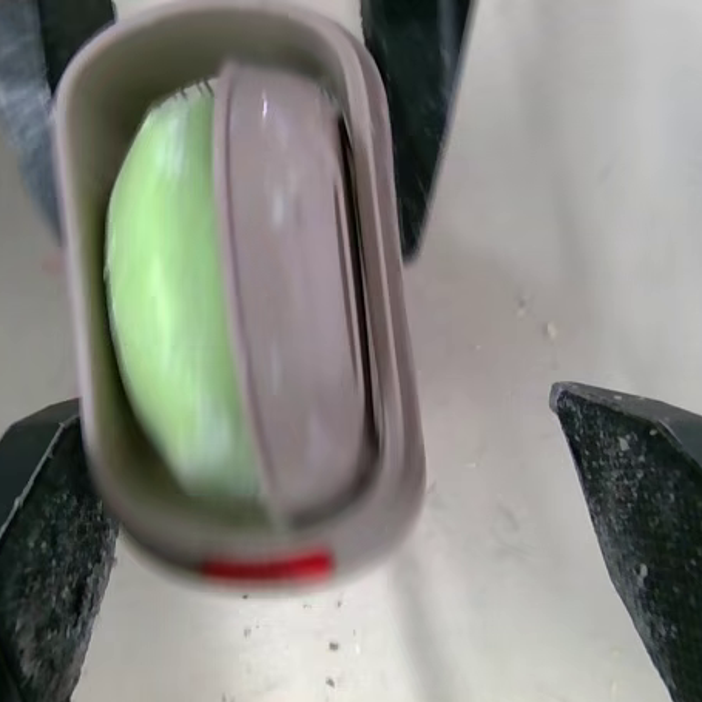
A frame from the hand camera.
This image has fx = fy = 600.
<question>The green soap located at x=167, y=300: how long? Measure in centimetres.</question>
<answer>4.5 centimetres.</answer>
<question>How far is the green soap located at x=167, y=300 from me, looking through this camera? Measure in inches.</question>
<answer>2.5 inches.</answer>
